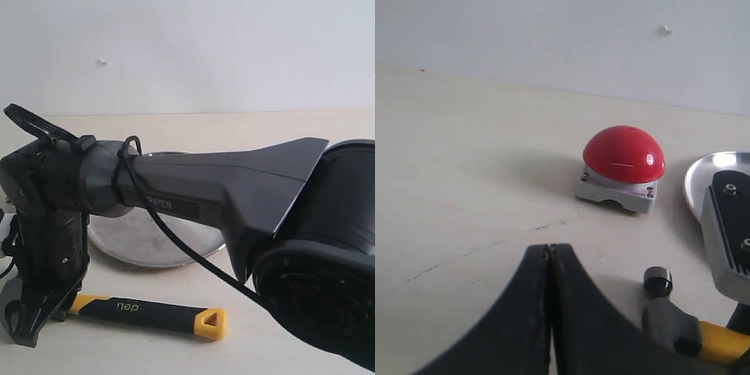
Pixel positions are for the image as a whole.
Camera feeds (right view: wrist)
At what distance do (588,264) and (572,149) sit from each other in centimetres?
20.4

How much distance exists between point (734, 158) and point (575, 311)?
522mm

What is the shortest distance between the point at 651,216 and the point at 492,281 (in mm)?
195

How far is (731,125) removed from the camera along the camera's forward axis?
664 millimetres

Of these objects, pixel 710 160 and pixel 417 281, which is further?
pixel 710 160

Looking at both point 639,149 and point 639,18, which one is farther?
point 639,18

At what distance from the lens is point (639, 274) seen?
362 mm

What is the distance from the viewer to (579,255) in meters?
0.369

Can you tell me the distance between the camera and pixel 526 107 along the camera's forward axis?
61.0 centimetres

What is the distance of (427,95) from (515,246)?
344mm

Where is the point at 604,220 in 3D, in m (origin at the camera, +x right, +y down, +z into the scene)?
(0.045, 0.035, 0.417)

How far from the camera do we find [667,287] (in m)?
0.328

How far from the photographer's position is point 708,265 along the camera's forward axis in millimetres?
386

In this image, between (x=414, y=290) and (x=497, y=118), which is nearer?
(x=414, y=290)

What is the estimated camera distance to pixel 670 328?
27.3 centimetres

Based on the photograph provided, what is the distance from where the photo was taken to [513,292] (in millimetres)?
88

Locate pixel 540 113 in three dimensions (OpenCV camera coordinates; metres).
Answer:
(-0.035, -0.116, 0.599)

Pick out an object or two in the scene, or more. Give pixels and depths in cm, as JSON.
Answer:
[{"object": "red button", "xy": [623, 153], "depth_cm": 41.2}, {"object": "plate", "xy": [697, 184], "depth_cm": 48.9}]
